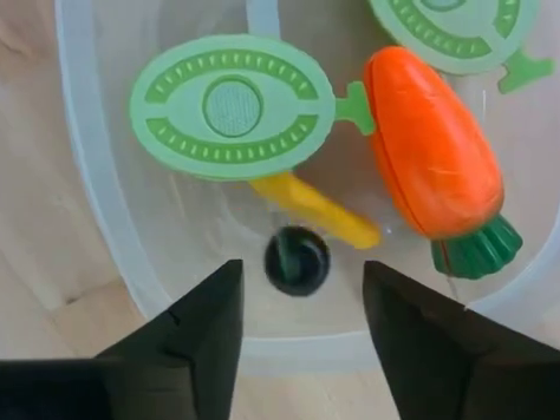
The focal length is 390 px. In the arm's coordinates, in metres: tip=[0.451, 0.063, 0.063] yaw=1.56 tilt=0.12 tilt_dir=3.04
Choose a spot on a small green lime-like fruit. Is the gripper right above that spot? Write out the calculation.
Small green lime-like fruit: pixel (233, 104)
Going straight down, the gripper lands at: (302, 227)
Offset right in the picture ~ -0.026 m
Offset up in the picture ~ 0.048 m
Picture right, in the arm's axes = (cos(yaw), sin(yaw)) = (cos(1.56), sin(1.56)) = (0.011, 1.000)
Picture up, in the arm's axes = (-sin(yaw), cos(yaw)) = (-1.000, 0.011)
Move = offset right * picture right + offset up * picture up = -0.026 * (0.011, 1.000) + 0.048 * (-1.000, 0.011) = (-0.048, -0.025) m
New position = tip + move = (0.451, 0.063) + (-0.048, -0.025) = (0.403, 0.038) m
Distance to move = sqrt((-0.048)**2 + (-0.025)**2) = 0.054 m
Lined up (within 0.02 m)? 0.054 >= 0.02, so no
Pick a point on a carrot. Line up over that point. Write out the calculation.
Carrot: pixel (435, 155)
Going straight down, the gripper lands at: (302, 227)
Offset right in the picture ~ 0.043 m
Offset up in the picture ~ 0.031 m
Picture right, in the arm's axes = (cos(yaw), sin(yaw)) = (cos(1.56), sin(1.56)) = (0.011, 1.000)
Picture up, in the arm's axes = (-sin(yaw), cos(yaw)) = (-1.000, 0.011)
Move = offset right * picture right + offset up * picture up = 0.043 * (0.011, 1.000) + 0.031 * (-1.000, 0.011) = (-0.031, 0.043) m
New position = tip + move = (0.451, 0.063) + (-0.031, 0.043) = (0.420, 0.106) m
Distance to move = sqrt((-0.031)**2 + 0.043**2) = 0.053 m
Lined up before moving (within 0.02 m)? 0.053 >= 0.02, so no
